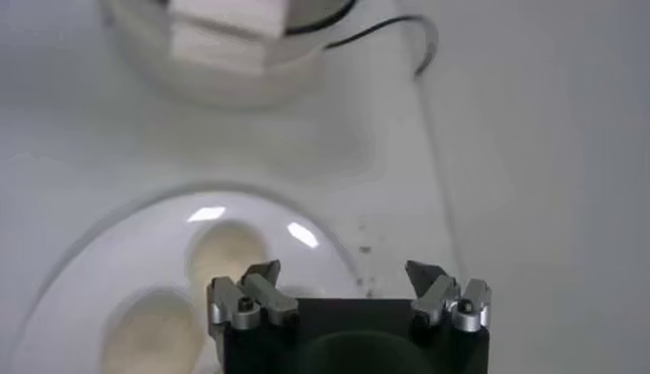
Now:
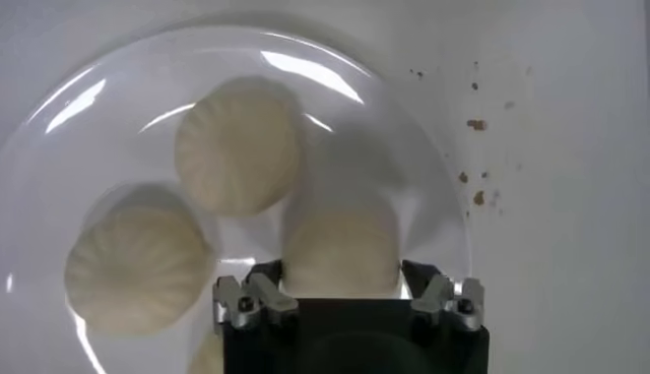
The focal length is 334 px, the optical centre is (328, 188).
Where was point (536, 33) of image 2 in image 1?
[421, 180]
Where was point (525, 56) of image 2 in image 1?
[416, 192]
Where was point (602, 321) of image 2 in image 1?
hidden
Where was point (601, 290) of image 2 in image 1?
hidden
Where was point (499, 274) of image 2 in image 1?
hidden
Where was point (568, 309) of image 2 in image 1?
hidden
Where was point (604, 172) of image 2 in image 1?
[464, 262]
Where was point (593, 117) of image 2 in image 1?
[455, 229]
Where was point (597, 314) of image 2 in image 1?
hidden
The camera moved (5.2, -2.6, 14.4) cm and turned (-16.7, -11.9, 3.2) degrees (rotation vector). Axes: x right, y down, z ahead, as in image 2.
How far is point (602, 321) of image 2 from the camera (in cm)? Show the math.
In image 1: hidden, so can't triangulate
Depth ≈ 26.4 cm
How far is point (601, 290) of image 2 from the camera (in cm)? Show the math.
In image 1: hidden, so can't triangulate
Depth ≈ 26.4 cm
